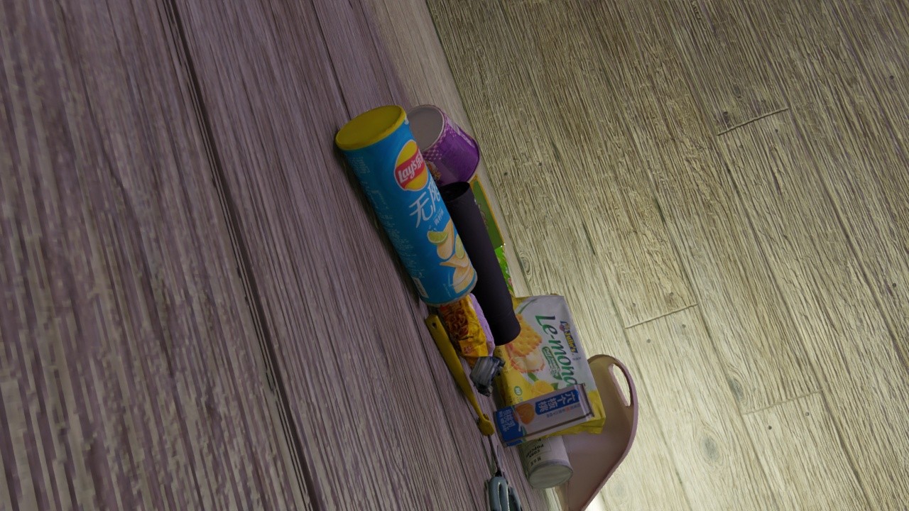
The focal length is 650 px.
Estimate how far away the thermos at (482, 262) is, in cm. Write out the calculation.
Edge pixels: (454, 182), (507, 343)
Actual size parallel to the image plane ≈ 24.4 cm
Apparent size = √((507 − 454)² + (343 − 182)²) = 169 px
Distance from the camera = focal length × actual size ÷ apparent size = 650 × 24.4 ÷ 169 = 93.8 cm
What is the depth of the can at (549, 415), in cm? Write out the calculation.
Edge pixels: (497, 431), (589, 400)
Actual size parallel to the image plane ≈ 13.6 cm
Apparent size = √((589 − 497)² + (431 − 400)²) = 97 px
Distance from the camera = focal length × actual size ÷ apparent size = 650 × 13.6 ÷ 97 = 91.1 cm
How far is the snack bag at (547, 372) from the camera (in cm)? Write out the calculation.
Edge pixels: (551, 294), (551, 435)
Actual size parallel to the image plane ≈ 22.6 cm
Apparent size = 435 − 294 = 141 px
Distance from the camera = focal length × actual size ÷ apparent size = 650 × 22.6 ÷ 141 = 104.2 cm
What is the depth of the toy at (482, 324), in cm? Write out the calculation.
Edge pixels: (471, 293), (491, 355)
Actual size parallel to the image plane ≈ 8.9 cm
Apparent size = √((491 − 471)² + (355 − 293)²) = 65 px
Distance from the camera = focal length × actual size ÷ apparent size = 650 × 8.9 ÷ 65 = 89.0 cm
